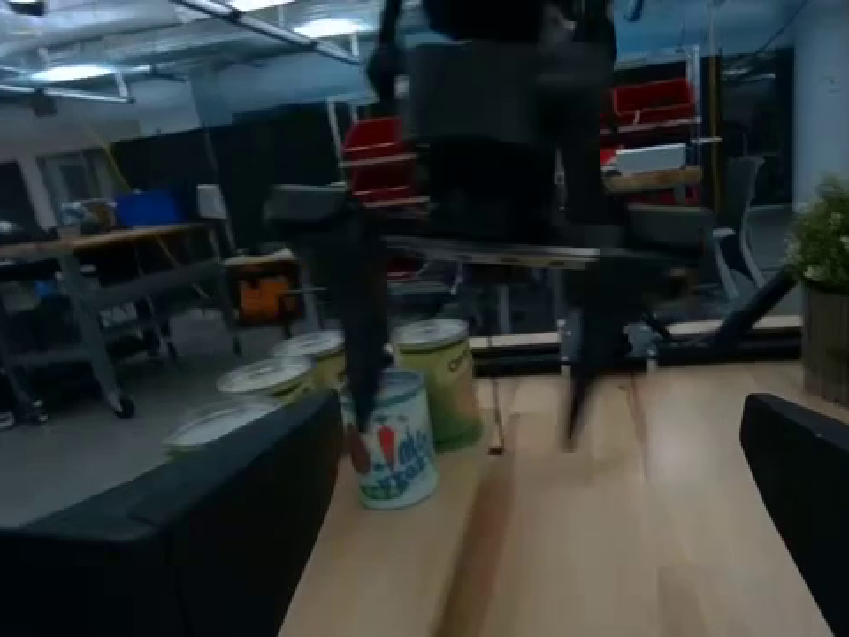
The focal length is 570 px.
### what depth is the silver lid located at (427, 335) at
473 mm

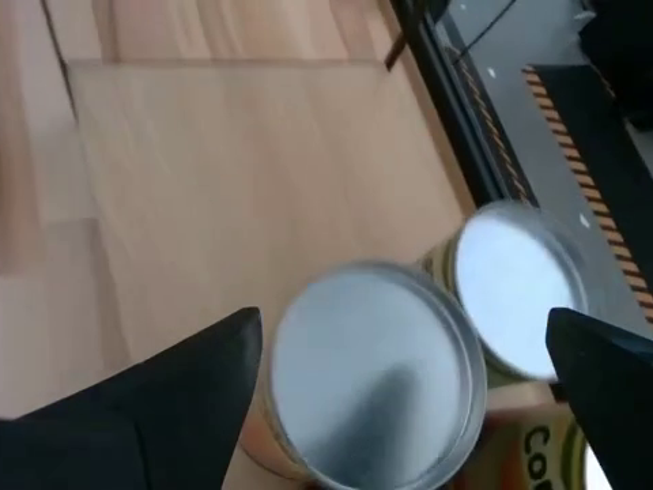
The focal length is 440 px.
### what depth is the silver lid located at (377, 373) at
129 mm

